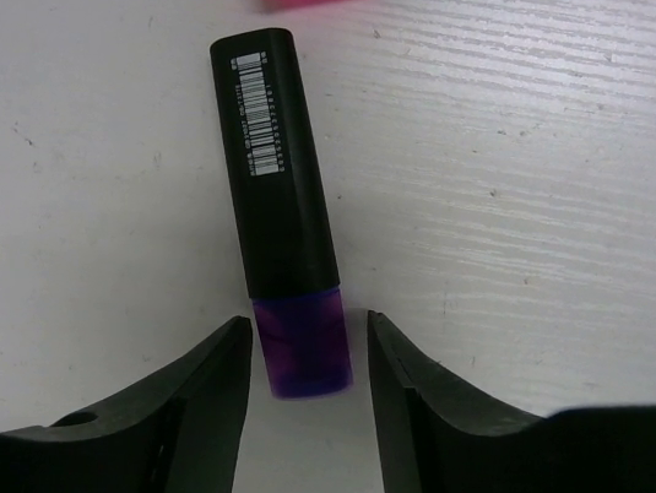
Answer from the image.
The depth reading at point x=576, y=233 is 14.1cm.
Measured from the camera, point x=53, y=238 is 16.0cm away.
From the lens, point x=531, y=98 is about 13.6cm away.
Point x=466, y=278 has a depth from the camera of 14.7cm.
